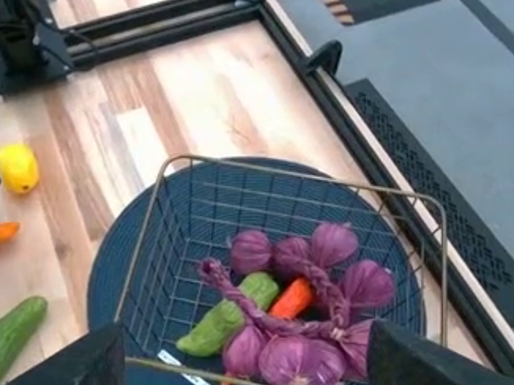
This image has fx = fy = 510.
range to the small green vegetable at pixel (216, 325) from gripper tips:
41.6 cm
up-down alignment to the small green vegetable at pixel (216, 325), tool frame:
down 19.3 cm
